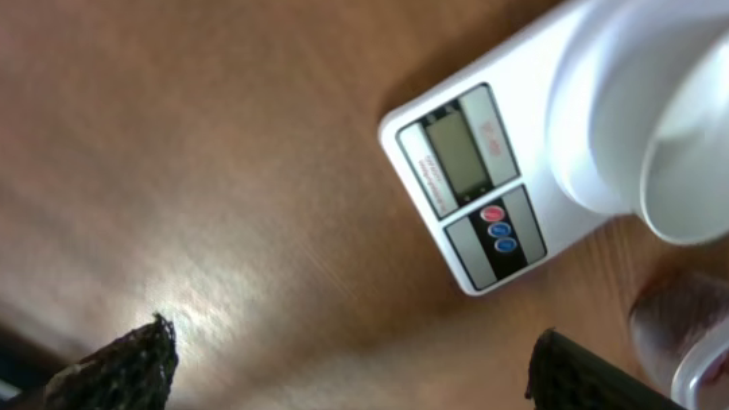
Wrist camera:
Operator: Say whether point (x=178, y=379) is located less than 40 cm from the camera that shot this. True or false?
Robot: True.
